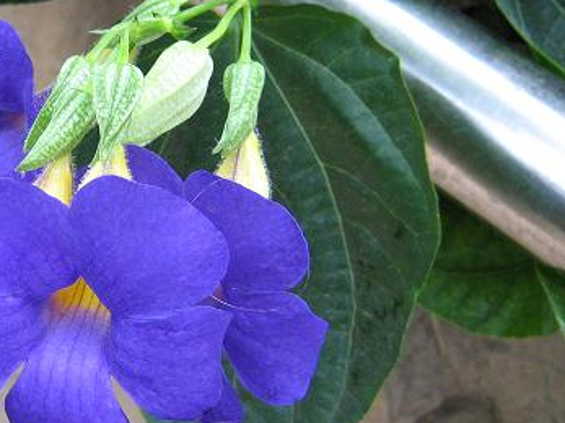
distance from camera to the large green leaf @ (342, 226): 499 mm
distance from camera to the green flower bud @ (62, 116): 408 mm
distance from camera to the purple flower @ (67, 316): 410 mm
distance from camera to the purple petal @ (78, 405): 394 mm
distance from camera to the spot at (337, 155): 501 mm
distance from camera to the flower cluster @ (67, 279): 396 mm
